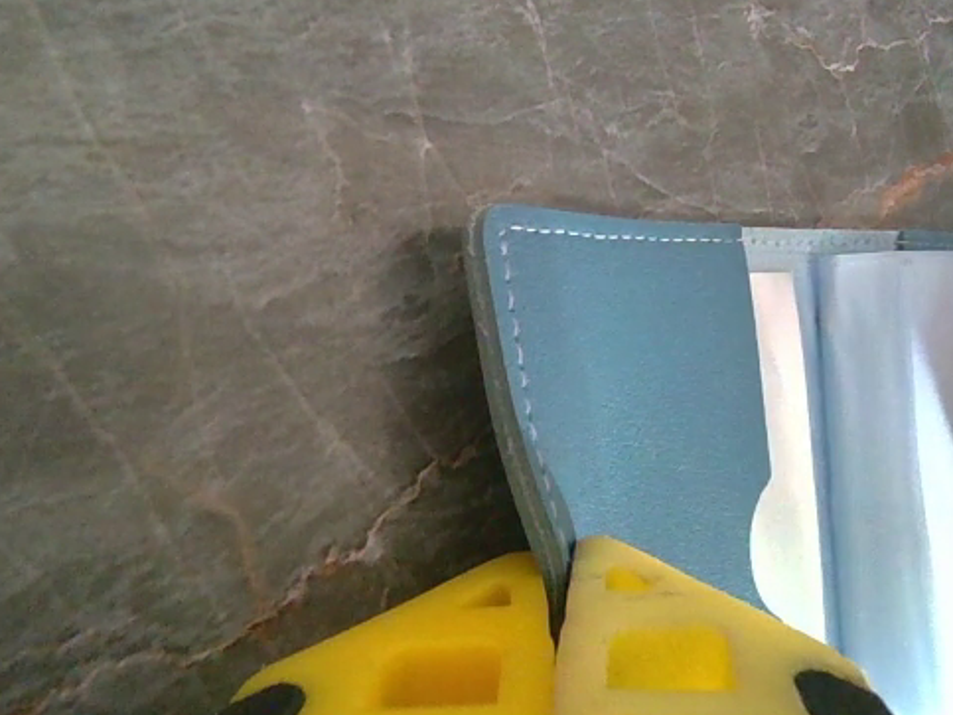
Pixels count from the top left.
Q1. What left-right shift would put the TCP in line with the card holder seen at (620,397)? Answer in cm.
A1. Right by 0.6 centimetres

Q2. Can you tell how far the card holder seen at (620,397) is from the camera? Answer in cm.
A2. 10.3 centimetres

